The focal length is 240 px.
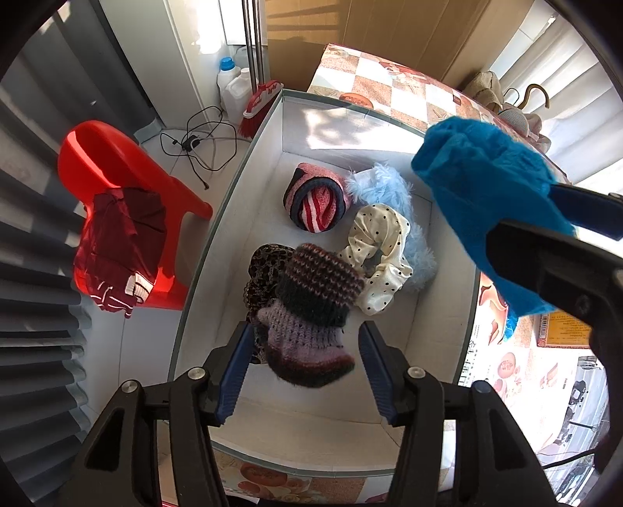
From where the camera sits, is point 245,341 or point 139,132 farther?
point 139,132

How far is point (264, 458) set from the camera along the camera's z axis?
0.420 feet

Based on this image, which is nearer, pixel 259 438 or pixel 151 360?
pixel 259 438

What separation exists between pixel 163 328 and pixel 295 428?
2.457ft

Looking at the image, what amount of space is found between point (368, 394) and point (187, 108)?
3.518 ft

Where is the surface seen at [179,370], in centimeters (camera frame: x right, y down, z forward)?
(-8.7, 7.2, 13.8)

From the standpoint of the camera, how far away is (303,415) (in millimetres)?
215

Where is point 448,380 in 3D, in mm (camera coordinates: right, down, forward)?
(113, 90, 149)

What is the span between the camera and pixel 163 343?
73.1 cm

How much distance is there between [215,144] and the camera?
86.0 cm

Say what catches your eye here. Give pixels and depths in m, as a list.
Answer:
- dark red garment (121, 242): 0.465 m
- red plastic chair (117, 164): 0.367 m
- pink striped hat (317, 199): 0.216 m
- white box (241, 183): 0.167 m
- white dotted scarf (384, 248): 0.206 m
- leopard-print cloth (263, 269): 0.199 m

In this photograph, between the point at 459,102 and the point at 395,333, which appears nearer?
the point at 395,333

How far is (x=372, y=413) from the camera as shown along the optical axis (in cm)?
22.2

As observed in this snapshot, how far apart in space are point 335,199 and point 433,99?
1.069 feet

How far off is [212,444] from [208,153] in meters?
0.994

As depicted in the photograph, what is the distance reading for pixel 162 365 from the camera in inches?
28.16

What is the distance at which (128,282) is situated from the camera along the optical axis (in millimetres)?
435

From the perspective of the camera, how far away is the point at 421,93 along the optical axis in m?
0.308
